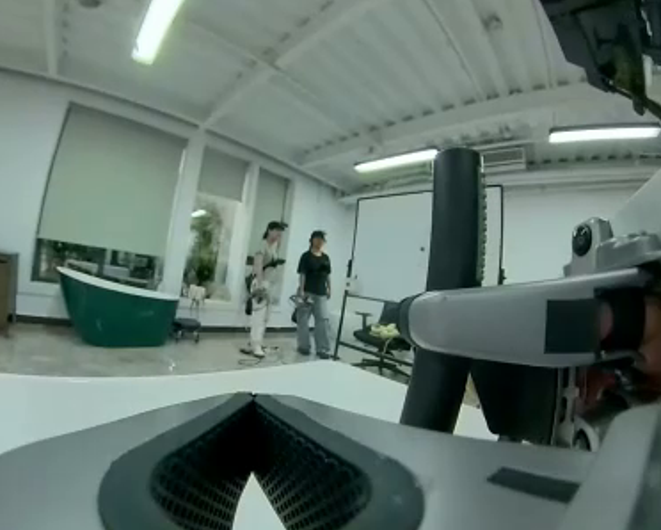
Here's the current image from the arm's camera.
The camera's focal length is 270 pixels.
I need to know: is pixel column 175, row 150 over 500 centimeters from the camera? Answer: No.
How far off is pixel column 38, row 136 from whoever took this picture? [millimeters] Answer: 1519 millimeters.
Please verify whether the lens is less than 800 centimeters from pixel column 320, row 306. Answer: Yes.
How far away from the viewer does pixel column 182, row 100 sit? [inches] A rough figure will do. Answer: 100 inches.
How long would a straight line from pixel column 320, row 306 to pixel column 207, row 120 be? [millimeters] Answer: 2675 millimeters.
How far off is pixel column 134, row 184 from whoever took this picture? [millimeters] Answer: 2470 millimeters.
